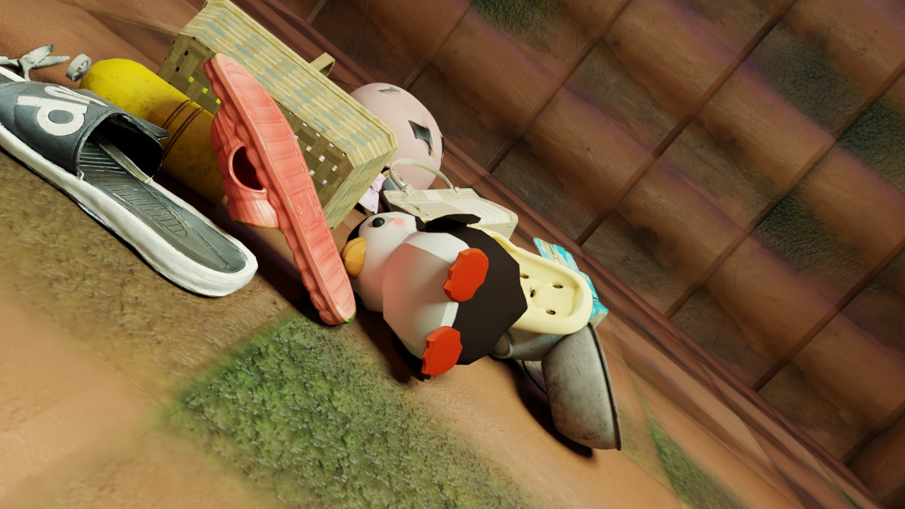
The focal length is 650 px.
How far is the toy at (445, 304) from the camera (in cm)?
64.2
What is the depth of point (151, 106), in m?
0.556
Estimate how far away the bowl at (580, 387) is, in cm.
73.8
